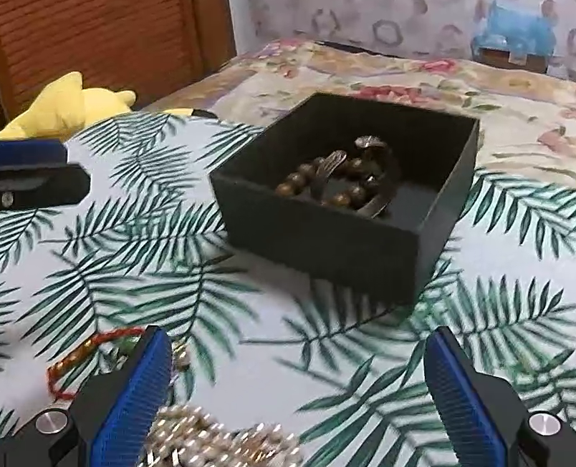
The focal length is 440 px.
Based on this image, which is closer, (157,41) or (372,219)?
(372,219)

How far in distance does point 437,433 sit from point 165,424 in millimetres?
119

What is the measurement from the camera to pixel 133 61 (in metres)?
1.163

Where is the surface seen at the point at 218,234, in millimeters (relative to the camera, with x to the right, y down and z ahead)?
(-48, 1, 301)

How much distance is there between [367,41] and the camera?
6.623 feet

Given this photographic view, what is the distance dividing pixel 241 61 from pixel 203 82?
0.205 meters

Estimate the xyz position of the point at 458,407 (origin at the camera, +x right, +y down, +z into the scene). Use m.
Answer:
(0.038, 0.039, 0.089)

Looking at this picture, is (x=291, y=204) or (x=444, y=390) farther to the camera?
(x=291, y=204)

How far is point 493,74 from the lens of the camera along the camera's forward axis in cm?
118.5

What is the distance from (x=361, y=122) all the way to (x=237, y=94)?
91.8 centimetres

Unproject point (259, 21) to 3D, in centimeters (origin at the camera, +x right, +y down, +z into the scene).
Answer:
(-16.0, -116.3, 222.4)

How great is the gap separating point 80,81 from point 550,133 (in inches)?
41.07

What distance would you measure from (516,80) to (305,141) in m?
1.132

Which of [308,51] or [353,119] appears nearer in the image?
[353,119]

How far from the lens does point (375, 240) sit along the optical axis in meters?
0.211

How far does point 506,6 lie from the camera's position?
1603mm

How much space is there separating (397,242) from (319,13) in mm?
2152

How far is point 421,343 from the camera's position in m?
0.212

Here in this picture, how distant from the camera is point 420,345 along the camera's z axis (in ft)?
0.696

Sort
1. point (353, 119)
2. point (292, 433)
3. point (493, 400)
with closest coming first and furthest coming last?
1. point (493, 400)
2. point (292, 433)
3. point (353, 119)

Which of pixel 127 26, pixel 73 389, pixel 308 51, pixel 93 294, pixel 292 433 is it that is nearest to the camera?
pixel 292 433

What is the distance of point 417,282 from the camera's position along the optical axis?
8.49 inches

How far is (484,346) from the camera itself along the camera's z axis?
204mm
